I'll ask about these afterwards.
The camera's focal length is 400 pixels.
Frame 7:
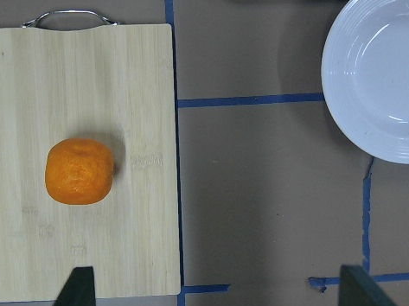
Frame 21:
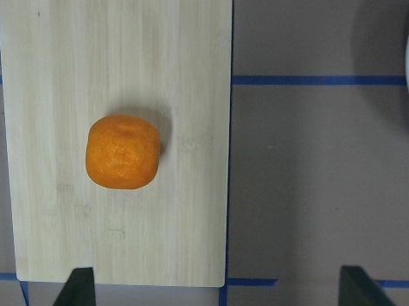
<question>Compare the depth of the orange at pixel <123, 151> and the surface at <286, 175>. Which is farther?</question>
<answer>surface at <286, 175></answer>
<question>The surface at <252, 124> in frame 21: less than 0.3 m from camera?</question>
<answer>No</answer>
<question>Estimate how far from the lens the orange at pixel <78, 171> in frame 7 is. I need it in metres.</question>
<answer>0.422</answer>
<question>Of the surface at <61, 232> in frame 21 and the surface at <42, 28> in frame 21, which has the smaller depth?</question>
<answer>surface at <42, 28> in frame 21</answer>
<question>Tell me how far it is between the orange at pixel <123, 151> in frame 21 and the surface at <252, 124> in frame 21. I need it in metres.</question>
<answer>0.136</answer>
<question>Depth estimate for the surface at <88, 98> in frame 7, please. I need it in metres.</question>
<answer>0.458</answer>
